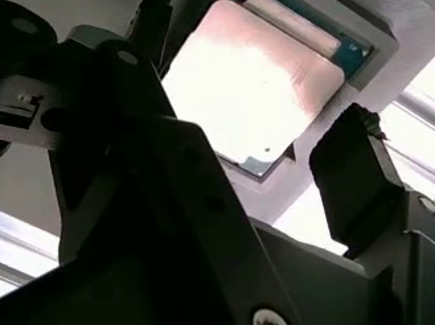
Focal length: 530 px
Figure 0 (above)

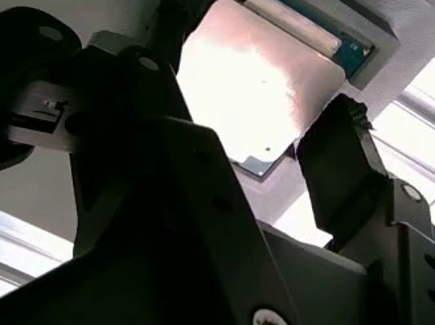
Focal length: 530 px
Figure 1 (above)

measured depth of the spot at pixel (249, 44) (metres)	0.135
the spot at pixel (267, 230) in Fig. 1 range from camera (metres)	0.088
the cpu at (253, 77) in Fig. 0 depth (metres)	0.143
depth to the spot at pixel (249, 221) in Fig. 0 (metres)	0.081
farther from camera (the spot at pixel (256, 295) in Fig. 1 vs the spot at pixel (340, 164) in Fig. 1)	spot at pixel (340, 164) in Fig. 1
